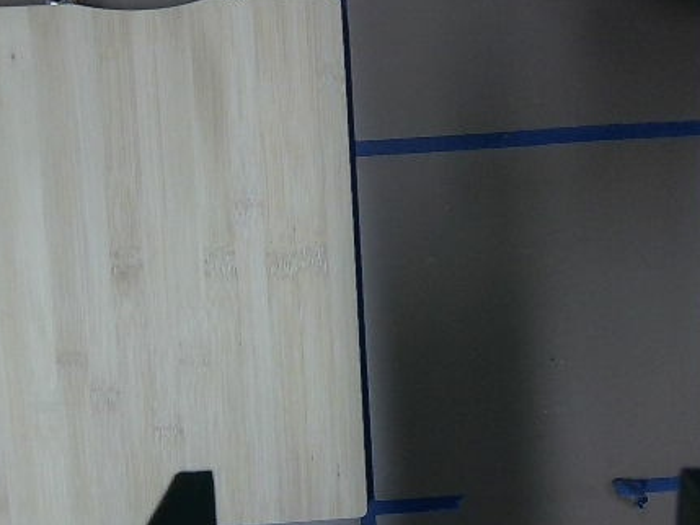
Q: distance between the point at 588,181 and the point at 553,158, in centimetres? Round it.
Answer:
3 centimetres
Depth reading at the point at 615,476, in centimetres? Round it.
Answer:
51 centimetres
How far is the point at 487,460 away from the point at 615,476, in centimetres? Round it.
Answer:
9 centimetres
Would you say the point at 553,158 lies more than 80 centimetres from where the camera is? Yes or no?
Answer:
no
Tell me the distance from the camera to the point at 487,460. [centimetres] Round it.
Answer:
51 centimetres
